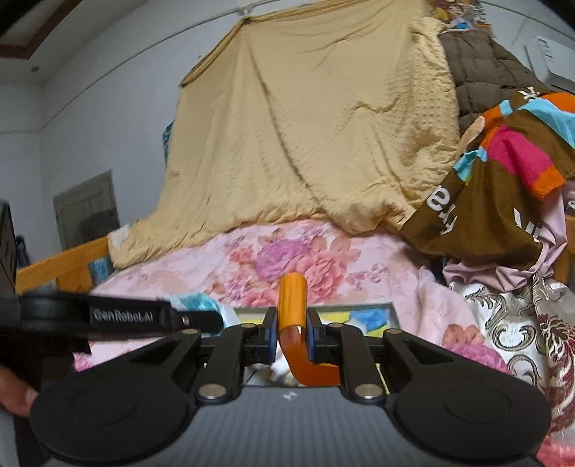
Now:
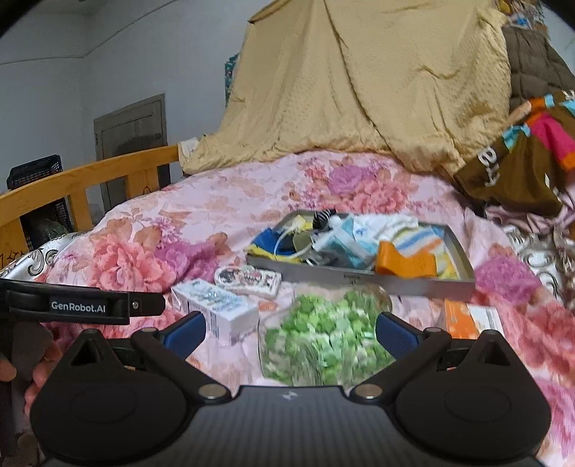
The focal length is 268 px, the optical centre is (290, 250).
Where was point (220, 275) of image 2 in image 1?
hidden
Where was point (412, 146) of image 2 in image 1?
[347, 205]
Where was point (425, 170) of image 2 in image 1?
[367, 230]
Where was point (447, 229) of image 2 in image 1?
[392, 308]
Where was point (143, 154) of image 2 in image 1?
[70, 253]
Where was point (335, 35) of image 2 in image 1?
[262, 87]
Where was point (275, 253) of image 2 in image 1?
hidden
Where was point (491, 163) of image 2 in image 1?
[444, 206]
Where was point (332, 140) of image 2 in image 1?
[259, 212]
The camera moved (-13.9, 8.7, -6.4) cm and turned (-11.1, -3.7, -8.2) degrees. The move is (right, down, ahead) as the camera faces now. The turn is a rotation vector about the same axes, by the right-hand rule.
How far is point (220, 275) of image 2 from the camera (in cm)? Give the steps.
Same point in image 1: hidden, so can't triangulate
Depth by eye: about 37.6 cm
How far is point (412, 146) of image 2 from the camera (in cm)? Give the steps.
Same point in image 1: (347, 205)
Lens distortion: too large to triangulate
Depth by eye: about 62.5 cm
